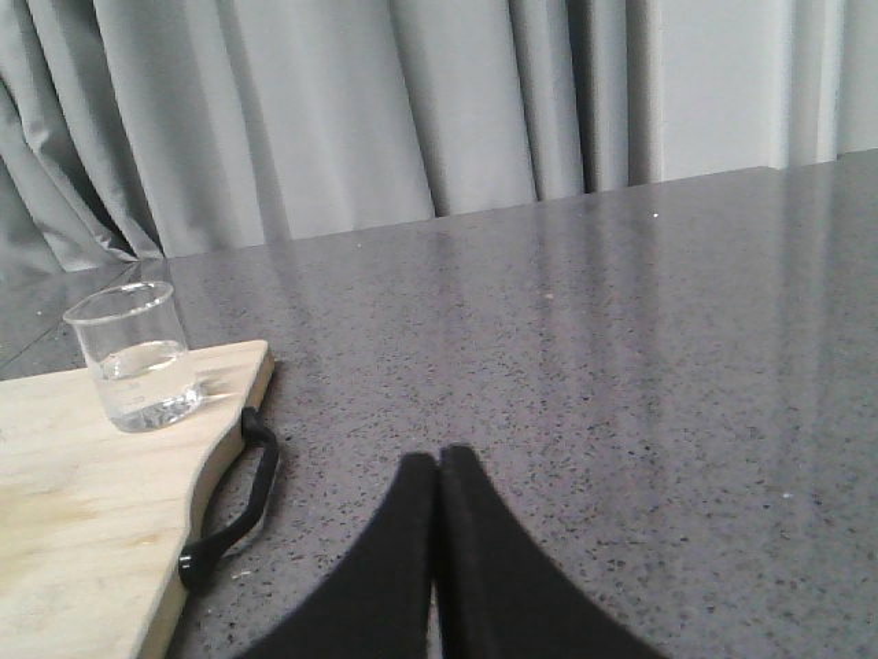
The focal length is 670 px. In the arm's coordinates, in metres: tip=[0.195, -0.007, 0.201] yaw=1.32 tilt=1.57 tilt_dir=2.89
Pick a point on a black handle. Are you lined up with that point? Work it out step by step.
Black handle: at (261, 497)
Where the gripper would land if lowered straight down: below the image
Offset right in the image ≈ -0.085 m
Offset up in the image ≈ 0.130 m
Image right, in the arm's axes = (cos(yaw), sin(yaw)) = (cos(1.32), sin(1.32)) = (0.248, 0.969)
Image up, in the arm's axes = (-sin(yaw), cos(yaw)) = (-0.969, 0.248)
Move = offset right × image right + offset up × image up = -0.085 × (0.248, 0.969) + 0.130 × (-0.969, 0.248) = (-0.147, -0.050) m
Target = tip + move = (0.195, -0.007) + (-0.147, -0.050) = (0.048, -0.057) m
Distance to move = √((-0.147)² + (-0.050)²) = 0.155 m
Lined up (within 0.02 m)? 0.155 ≥ 0.02, so no
